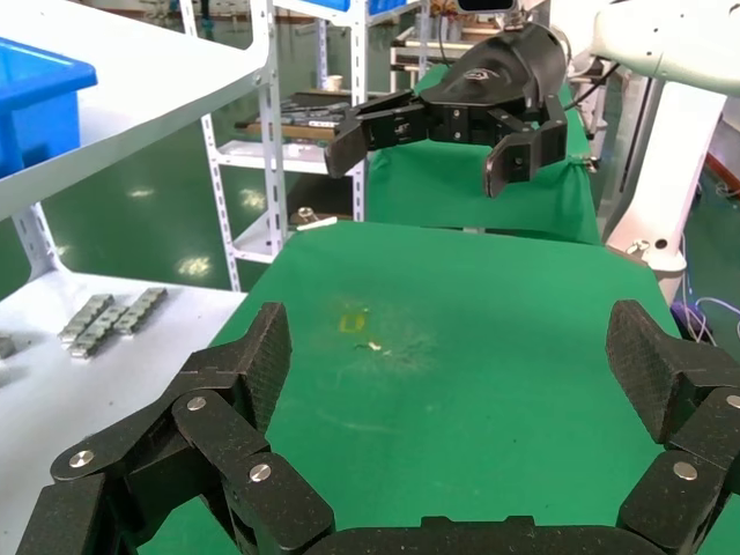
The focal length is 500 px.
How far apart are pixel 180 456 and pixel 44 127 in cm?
36.2

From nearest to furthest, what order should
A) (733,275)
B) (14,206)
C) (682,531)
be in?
(682,531) < (14,206) < (733,275)

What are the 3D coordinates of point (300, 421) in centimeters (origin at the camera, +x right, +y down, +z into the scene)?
(-7.0, 14.7, 51.8)

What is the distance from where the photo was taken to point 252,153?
1.518 metres

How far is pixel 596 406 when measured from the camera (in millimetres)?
531

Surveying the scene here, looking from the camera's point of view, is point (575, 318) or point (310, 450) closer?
point (310, 450)

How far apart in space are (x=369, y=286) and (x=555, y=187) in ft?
2.589

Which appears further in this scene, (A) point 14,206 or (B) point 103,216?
(B) point 103,216

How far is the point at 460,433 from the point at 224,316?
47.9 cm

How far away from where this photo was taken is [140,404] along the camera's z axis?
67.4 centimetres

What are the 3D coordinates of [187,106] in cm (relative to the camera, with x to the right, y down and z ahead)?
(-17.9, -16.9, 51.5)

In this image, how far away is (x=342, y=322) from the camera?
2.149ft

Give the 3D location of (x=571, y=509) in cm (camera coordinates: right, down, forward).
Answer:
(18.0, 20.8, 43.2)

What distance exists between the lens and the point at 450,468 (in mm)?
469

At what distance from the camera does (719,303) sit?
218.6cm

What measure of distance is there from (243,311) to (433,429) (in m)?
0.302

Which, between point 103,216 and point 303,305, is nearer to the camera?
point 303,305

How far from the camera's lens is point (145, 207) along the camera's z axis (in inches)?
110.92

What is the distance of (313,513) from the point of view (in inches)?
3.15

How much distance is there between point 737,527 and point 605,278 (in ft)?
1.335

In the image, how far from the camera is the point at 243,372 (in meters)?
0.123

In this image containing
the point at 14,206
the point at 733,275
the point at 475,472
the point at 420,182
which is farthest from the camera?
the point at 733,275

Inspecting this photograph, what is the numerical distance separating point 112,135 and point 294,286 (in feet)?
1.108
